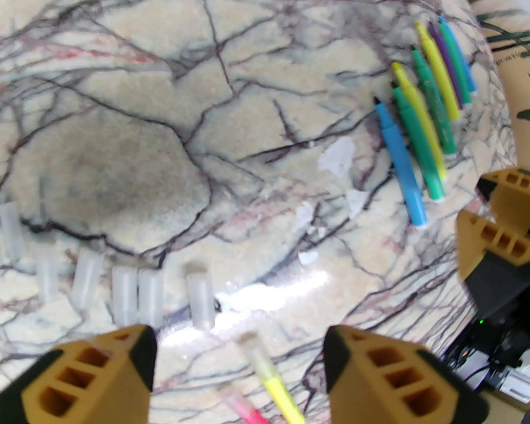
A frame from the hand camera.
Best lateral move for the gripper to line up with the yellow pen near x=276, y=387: right.
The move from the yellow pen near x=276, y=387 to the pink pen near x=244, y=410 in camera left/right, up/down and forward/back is 25 millimeters left, 24 millimeters down and 3 millimeters back.
